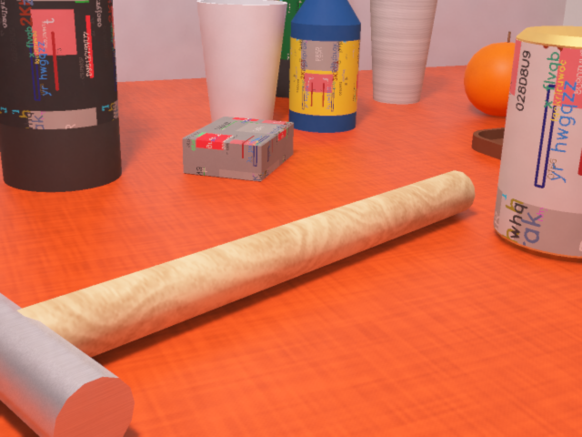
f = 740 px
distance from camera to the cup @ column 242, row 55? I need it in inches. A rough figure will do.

In this image, the depth of the cup @ column 242, row 55 is roughly 24 inches.

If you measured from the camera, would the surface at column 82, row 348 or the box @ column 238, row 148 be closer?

Of the surface at column 82, row 348 and the box @ column 238, row 148, nearest the camera position is the surface at column 82, row 348.

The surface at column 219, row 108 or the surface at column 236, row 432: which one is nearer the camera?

Of the surface at column 219, row 108 and the surface at column 236, row 432, the lower depth value goes to the surface at column 236, row 432.

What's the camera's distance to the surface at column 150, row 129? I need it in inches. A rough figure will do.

Looking through the camera, the surface at column 150, row 129 is about 25 inches away.

